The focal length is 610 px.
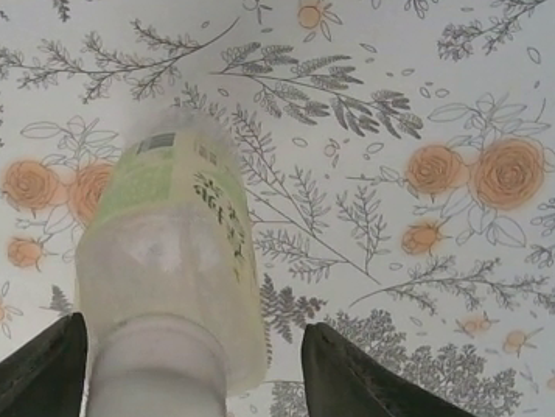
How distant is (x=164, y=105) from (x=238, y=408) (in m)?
0.191

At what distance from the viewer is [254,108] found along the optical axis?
1.041ft

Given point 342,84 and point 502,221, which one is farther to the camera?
point 502,221

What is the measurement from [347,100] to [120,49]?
117 mm

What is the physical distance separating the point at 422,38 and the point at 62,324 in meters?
0.246

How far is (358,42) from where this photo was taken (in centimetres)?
31.4

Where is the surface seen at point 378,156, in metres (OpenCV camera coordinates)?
(0.052, -0.027, 0.334)

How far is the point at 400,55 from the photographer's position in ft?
1.045

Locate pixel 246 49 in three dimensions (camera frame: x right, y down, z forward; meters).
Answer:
(-0.016, -0.078, 0.308)

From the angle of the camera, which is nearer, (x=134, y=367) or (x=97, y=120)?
(x=134, y=367)

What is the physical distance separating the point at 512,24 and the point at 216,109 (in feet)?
0.493

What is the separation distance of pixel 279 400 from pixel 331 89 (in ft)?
0.621

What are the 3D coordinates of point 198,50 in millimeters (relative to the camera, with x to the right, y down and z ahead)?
(-40, -78, 305)

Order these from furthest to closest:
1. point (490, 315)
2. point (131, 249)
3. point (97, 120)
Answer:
point (490, 315) → point (97, 120) → point (131, 249)

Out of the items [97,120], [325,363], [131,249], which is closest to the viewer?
[325,363]

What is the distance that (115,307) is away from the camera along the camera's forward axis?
154 millimetres

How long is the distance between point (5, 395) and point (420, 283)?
11.84 inches

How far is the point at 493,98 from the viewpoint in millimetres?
332

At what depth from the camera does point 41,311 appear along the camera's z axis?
0.338m

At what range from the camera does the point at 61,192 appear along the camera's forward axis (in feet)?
1.044

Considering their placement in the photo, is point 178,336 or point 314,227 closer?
point 178,336

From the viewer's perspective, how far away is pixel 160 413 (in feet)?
0.412

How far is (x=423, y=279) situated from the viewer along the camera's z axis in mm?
360
